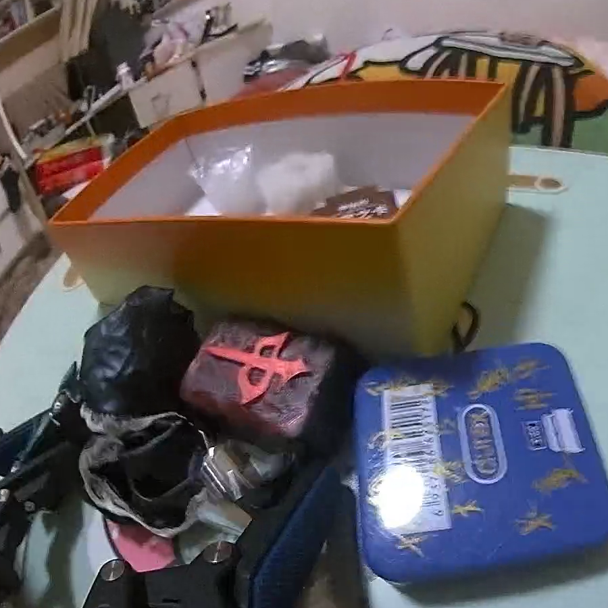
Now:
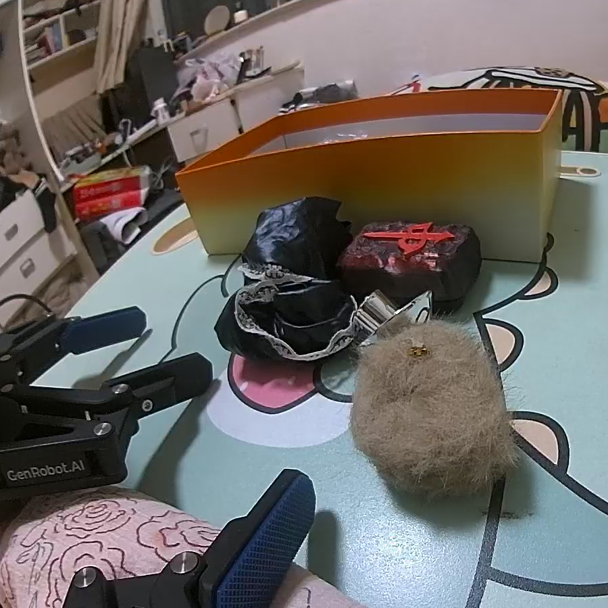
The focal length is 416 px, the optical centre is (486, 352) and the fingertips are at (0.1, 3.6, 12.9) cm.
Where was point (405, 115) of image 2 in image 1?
[317, 115]
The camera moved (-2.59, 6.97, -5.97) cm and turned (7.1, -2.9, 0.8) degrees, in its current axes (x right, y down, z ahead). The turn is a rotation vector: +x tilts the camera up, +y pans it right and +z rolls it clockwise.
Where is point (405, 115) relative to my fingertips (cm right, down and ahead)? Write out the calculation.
In image 1: (317, 115)
Lens distortion: significant, but it mostly cancels in the depth
With the camera's turn undone = (317, 115) rotated by (-7.1, 2.9, -0.8) degrees = (347, 185)
Parallax in y = 185 - 115 = 70 px
Pixels from centre = 185 - 352 = -167 px
Depth = (focal length * move down - pixels from centre * move ahead) / parallax = (416 * 6.97 - (-167) * (-5.97)) / 70 = (2899.52 - 996.99) / 70 = 1902.53 / 70 = 27.2 cm
Right of the camera ≈ -6.0 cm
Down from the camera ≈ -17.8 cm
From the fingertips = (right, down, depth) - fingertips = (-6.0, -17.8, 27.2) - (0.1, 3.6, 12.9) = (-6.1, -21.4, 14.3) cm
Between the fingers? no
